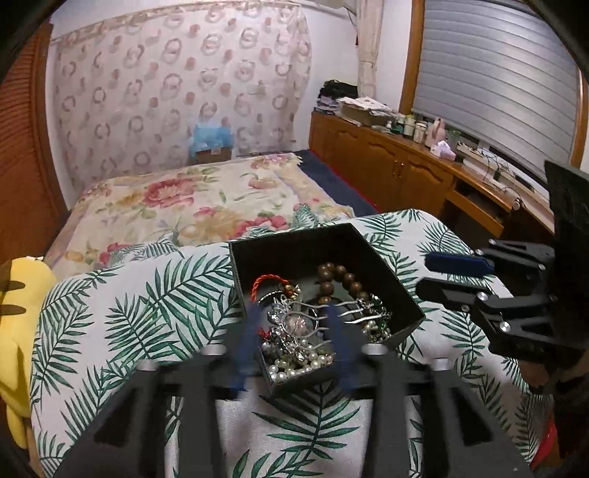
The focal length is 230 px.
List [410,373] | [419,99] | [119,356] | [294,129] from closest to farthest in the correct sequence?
[410,373], [119,356], [419,99], [294,129]

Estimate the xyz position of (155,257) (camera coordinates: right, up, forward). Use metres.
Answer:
(-0.169, -0.008, 0.240)

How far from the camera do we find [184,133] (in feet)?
5.129

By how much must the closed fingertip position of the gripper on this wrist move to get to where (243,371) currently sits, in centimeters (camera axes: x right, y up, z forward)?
(-1.8, -0.9, -5.9)

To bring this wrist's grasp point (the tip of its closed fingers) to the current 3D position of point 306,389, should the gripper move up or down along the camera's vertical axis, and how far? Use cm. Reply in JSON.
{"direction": "down", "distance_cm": 7.7}

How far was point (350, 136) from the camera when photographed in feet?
5.279

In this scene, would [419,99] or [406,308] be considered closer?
[406,308]

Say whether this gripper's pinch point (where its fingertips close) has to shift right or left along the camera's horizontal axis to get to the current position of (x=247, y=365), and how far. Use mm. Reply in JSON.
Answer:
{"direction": "left", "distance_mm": 17}

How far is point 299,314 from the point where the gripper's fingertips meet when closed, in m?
0.055

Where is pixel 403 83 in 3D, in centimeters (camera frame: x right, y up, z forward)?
(91.9, 140.1, 134.9)

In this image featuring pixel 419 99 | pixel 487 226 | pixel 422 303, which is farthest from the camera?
pixel 419 99

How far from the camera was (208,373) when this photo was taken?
6.6cm

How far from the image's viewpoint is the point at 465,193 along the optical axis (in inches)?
38.71

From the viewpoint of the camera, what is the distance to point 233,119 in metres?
1.684

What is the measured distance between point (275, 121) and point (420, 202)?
1.431m

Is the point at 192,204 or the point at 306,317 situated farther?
the point at 192,204

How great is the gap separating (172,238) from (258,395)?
576 millimetres

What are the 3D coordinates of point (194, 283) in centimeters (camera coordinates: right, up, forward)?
(-10.6, -3.6, 22.4)

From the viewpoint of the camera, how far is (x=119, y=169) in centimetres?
142.0

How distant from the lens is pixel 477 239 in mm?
1179

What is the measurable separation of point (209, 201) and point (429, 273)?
33.86 inches

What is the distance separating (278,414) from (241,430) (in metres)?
0.031

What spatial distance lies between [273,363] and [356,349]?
0.319 ft

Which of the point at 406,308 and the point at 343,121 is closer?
the point at 406,308

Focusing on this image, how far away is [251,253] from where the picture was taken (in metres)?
0.205

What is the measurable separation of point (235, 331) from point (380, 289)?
0.502 feet

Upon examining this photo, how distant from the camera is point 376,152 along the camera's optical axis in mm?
1428
